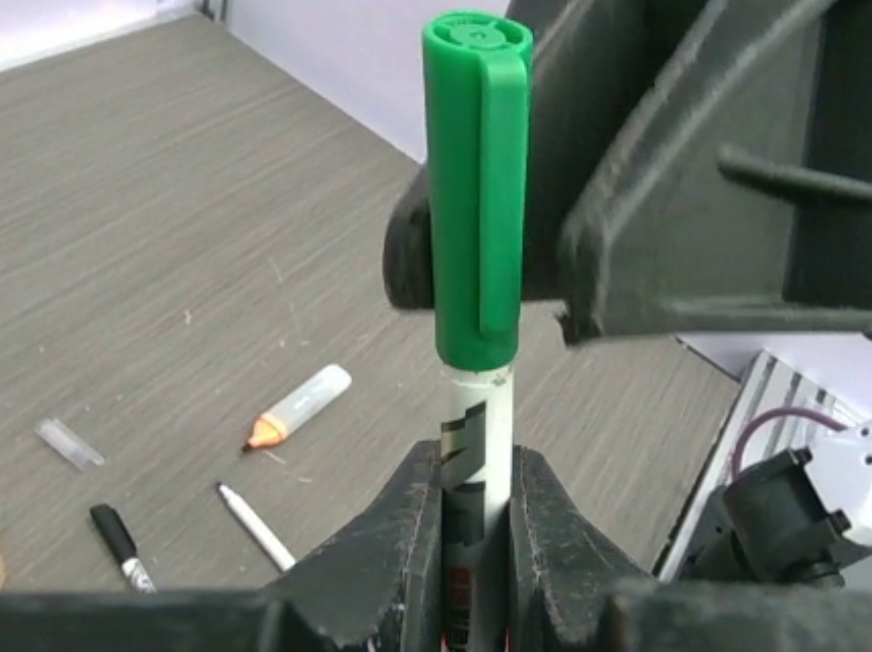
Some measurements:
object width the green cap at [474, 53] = 1.1 cm.
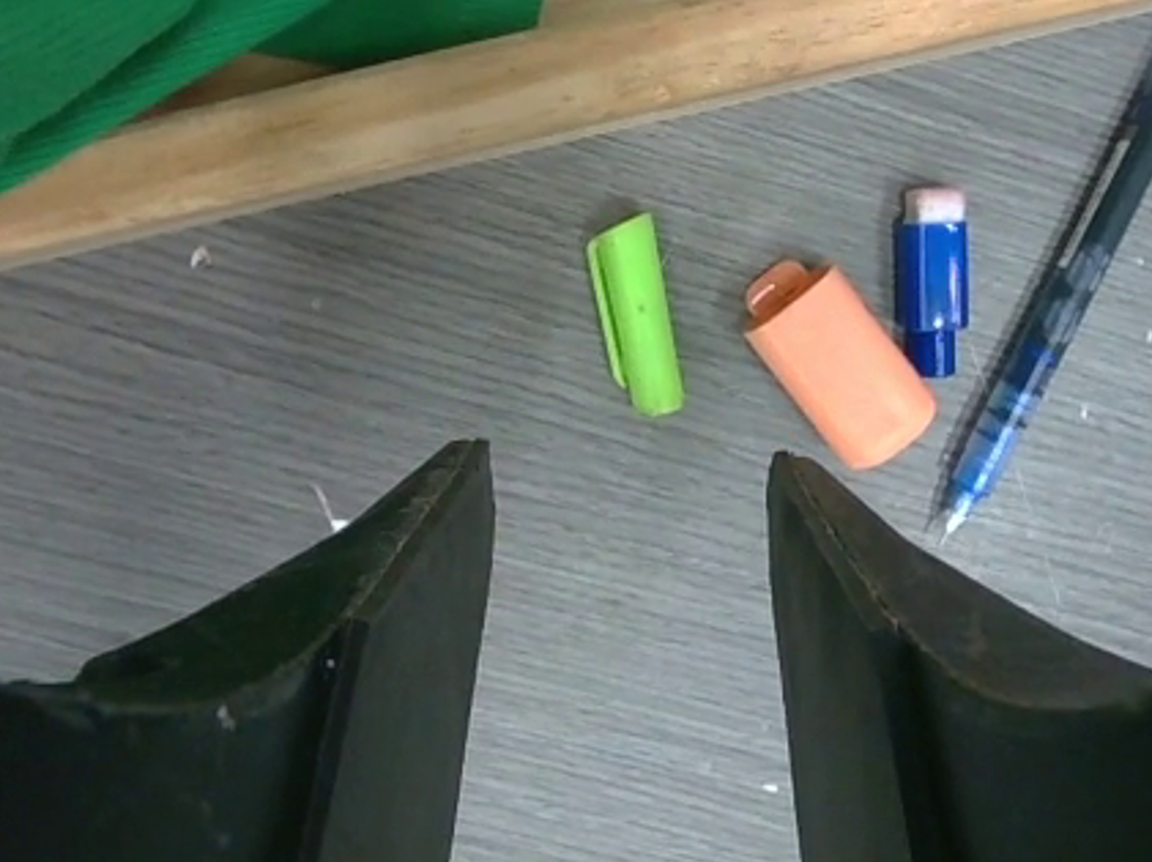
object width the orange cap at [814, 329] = 2.3 cm.
